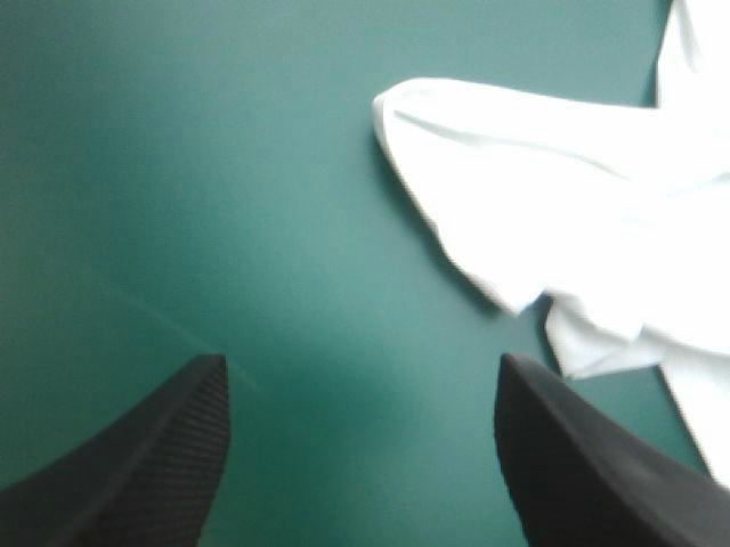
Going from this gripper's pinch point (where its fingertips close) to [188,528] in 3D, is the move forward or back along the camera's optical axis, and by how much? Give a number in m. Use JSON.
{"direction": "back", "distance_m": 0.023}

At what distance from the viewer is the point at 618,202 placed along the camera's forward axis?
11.30 inches

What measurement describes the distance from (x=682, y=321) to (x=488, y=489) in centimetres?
12.2

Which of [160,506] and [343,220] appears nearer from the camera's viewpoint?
[160,506]

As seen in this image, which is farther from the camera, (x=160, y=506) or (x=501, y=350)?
(x=501, y=350)

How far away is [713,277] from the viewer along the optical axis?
278 millimetres

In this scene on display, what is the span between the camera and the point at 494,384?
274mm

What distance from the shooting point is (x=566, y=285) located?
275mm

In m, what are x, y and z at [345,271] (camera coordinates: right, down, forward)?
(-0.008, 0.013, 0.280)

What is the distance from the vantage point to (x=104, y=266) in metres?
0.274

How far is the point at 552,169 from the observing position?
0.290 m

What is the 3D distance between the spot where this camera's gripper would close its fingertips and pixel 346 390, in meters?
0.155

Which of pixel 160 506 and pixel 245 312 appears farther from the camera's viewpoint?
pixel 245 312

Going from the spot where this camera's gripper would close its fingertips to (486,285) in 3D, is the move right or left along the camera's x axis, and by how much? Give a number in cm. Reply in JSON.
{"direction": "right", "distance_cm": 5.9}

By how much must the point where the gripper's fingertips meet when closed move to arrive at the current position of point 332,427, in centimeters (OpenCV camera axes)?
(-1.5, 5.5, 14.7)

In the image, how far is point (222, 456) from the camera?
113 millimetres

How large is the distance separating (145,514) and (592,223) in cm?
25.7

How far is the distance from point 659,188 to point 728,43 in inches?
3.64

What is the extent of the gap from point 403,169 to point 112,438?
21.5cm

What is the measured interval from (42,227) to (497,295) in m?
0.223

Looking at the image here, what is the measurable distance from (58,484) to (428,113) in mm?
250

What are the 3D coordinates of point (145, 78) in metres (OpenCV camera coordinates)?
(-0.110, -0.086, 0.291)

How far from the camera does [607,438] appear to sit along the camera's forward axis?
0.084 metres

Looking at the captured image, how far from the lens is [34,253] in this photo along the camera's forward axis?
10.77 inches

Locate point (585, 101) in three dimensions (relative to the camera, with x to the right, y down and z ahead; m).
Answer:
(0.119, -0.076, 0.300)
